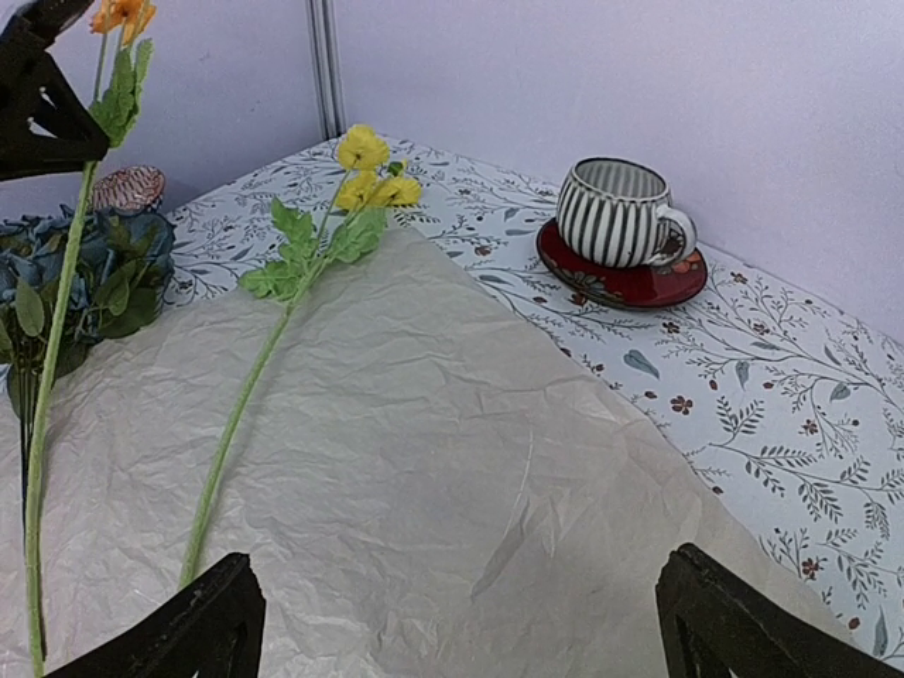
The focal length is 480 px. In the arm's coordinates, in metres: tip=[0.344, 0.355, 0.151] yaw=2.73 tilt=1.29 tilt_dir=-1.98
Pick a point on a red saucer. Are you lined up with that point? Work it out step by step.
Red saucer: at (644, 286)
Spot straight below the gripper: (466, 674)
Gap right in the picture ≈ 0.161 m
Gap up in the picture ≈ 0.284 m
Picture right, in the arm's axes = (cos(yaw), sin(yaw)) = (cos(2.73), sin(2.73)) = (-0.916, 0.400)
Picture up, in the arm's axes = (-sin(yaw), cos(yaw)) = (-0.400, -0.916)
Move = gap right × picture right + gap up × picture up = 0.161 × (-0.916, 0.400) + 0.284 × (-0.400, -0.916) = (-0.261, -0.196) m
New position = tip + move = (0.344, 0.355) + (-0.261, -0.196) = (0.083, 0.159) m
Length of the move = √((-0.261)² + (-0.196)²) = 0.326 m
Lined up (within 0.02 m)? 0.326 ≥ 0.02, so no
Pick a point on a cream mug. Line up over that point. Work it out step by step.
Cream mug: at (616, 218)
Spot straight below the gripper: (466, 674)
Gap right in the picture ≈ 0.127 m
Gap up in the picture ≈ 0.292 m
Picture right, in the arm's axes = (cos(yaw), sin(yaw)) = (cos(2.73), sin(2.73)) = (-0.916, 0.400)
Picture up, in the arm's axes = (-sin(yaw), cos(yaw)) = (-0.400, -0.916)
Move = gap right × picture right + gap up × picture up = 0.127 × (-0.916, 0.400) + 0.292 × (-0.400, -0.916) = (-0.233, -0.217) m
New position = tip + move = (0.344, 0.355) + (-0.233, -0.217) = (0.111, 0.138) m
Length of the move = √((-0.233)² + (-0.217)²) = 0.318 m
Lined up already (within 0.02 m)? 0.318 ≥ 0.02, so no
